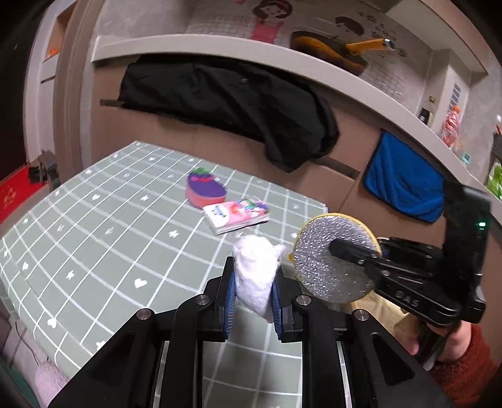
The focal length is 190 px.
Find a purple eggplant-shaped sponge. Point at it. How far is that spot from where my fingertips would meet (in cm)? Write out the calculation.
Where the fingertips would meet: pixel (251, 262), depth ≈ 13.1 cm
Purple eggplant-shaped sponge: pixel (205, 188), depth ≈ 34.2 cm
Forward = object depth − fingertip depth = 34.2 − 13.1 = 21.1 cm
Right of the fingertips ≈ -8.4 cm
Down from the fingertips ≈ -7.7 cm
Total distance = √(forward² + right² + down²) = √(21.1² + (-8.4)² + (-7.7)²) = 24.0 cm
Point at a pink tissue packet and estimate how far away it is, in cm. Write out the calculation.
Location: (236, 215)
Edges: (233, 201), (241, 228)
Size in the image = √((241 − 233)² + (228 − 201)²) = 28 px
Physical size ≈ 4.9 cm
Depth = focal length × physical size ÷ size in the image = 190 × 4.9 ÷ 28 = 33.3 cm
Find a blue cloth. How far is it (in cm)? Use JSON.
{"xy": [405, 182], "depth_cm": 39.8}
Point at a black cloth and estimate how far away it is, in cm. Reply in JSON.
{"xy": [232, 104], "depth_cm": 38.7}
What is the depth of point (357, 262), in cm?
15.1
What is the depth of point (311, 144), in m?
0.385
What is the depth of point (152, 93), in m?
0.402
